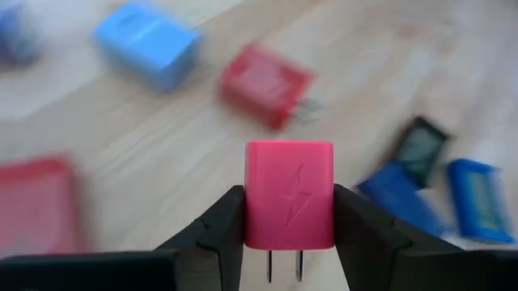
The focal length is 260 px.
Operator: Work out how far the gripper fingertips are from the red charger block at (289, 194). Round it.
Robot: 0.02 m
